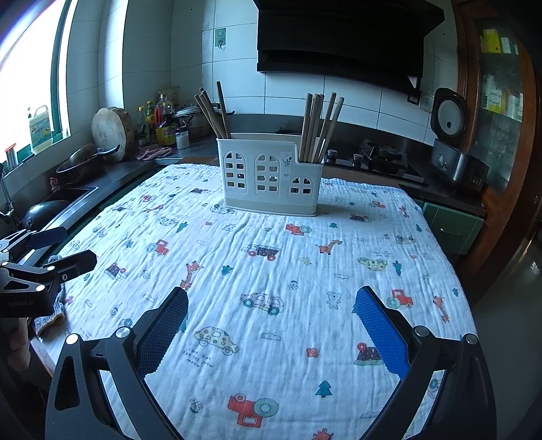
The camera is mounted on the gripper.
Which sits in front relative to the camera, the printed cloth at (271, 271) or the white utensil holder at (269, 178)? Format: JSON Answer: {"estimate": "printed cloth"}
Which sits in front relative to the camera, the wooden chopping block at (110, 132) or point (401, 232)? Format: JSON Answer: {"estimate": "point (401, 232)"}
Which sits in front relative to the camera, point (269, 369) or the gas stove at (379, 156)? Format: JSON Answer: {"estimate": "point (269, 369)"}
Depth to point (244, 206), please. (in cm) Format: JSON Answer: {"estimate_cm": 41.4}
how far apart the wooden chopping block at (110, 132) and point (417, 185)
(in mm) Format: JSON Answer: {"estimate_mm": 1368}
